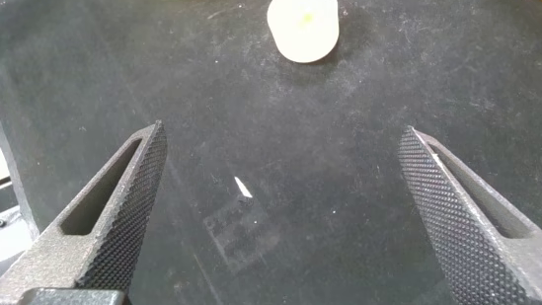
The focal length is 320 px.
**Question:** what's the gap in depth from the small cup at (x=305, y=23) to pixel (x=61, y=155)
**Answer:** 7.0cm

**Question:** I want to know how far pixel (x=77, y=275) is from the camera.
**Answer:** 7.0cm

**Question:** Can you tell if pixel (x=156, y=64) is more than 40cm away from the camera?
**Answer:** no

